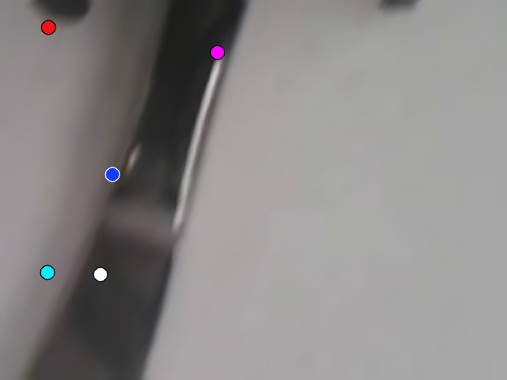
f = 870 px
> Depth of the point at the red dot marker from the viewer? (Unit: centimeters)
12.7 centimeters
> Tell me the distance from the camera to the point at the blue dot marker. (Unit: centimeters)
12.5 centimeters
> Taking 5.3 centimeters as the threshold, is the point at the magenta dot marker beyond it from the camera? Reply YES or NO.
YES
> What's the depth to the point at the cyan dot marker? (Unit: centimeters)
12.4 centimeters
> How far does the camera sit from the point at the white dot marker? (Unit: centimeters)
12.3 centimeters
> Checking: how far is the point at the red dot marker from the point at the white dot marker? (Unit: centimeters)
3.7 centimeters
